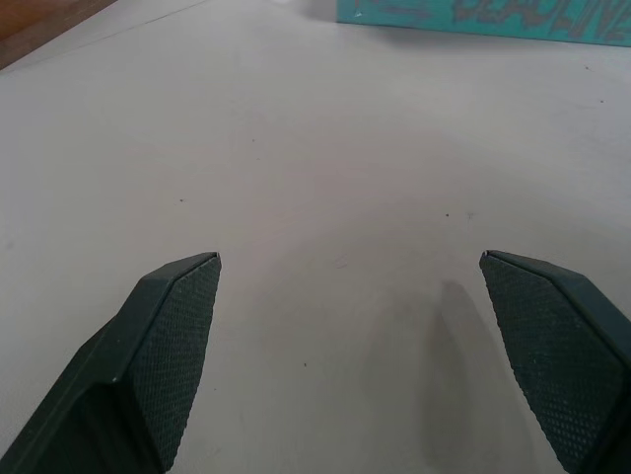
> Report the depth value at the spot at pixel (494,44).
7.8 in or so.
> How far into the scene is the spot at pixel (256,365), counting from the camera?
Approximately 3.8 in.
> Let me know the depth of the spot at pixel (484,17).
I'd say 7.8 in.
> Distance of the spot at pixel (387,303) from the lens?
The camera is 4.3 in from the spot at pixel (387,303).
> Does the spot at pixel (404,398) sit beyond the 8.3 in mark from the camera? Return a boolean.
False
> Can you measure the spot at pixel (256,365) to the spot at pixel (404,398)?
Roughly 1.4 in in a straight line.
> Compute the depth of the spot at pixel (311,235) in camera coordinates.
Depth: 4.8 in.
